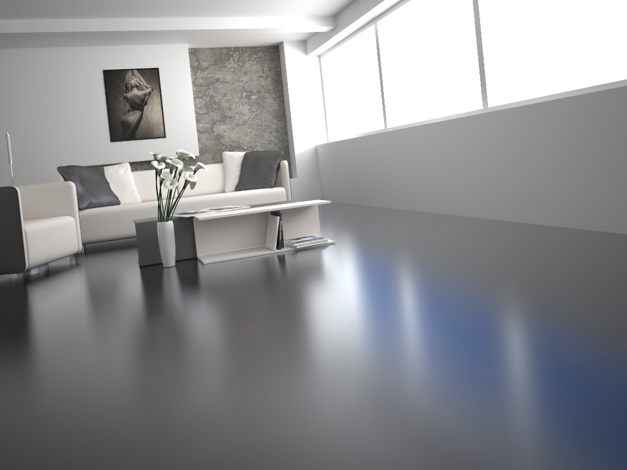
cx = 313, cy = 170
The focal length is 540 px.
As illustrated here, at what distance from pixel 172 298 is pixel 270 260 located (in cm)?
92

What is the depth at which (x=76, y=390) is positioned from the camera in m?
1.63

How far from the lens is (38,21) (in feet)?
19.7

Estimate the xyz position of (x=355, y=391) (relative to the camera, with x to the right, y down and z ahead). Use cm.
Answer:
(11, 59, 142)

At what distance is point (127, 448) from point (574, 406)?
103cm

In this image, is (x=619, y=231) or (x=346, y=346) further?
(x=619, y=231)

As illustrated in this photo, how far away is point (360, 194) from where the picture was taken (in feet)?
22.7

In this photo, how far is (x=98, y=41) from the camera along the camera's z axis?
283 inches

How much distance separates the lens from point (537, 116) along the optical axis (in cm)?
380

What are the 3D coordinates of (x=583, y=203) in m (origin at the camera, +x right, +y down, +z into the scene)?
(1.75, 0.21, 3.49)

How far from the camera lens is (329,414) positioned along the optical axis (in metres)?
1.31

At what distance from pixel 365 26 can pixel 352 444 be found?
6134mm

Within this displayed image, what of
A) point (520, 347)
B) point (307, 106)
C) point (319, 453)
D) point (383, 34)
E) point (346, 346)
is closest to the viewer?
point (319, 453)

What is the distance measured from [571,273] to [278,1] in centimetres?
478

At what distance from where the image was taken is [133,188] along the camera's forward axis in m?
5.71

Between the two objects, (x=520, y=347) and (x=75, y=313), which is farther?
(x=75, y=313)

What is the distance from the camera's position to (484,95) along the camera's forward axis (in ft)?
15.3

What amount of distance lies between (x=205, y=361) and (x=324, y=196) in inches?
257

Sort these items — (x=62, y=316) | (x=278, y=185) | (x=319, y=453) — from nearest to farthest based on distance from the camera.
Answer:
(x=319, y=453) < (x=62, y=316) < (x=278, y=185)

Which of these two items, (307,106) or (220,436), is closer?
(220,436)

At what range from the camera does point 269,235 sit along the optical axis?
395cm

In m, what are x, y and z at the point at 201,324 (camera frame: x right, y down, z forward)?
(-0.46, 0.63, 2.20)

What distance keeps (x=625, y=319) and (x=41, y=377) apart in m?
1.92
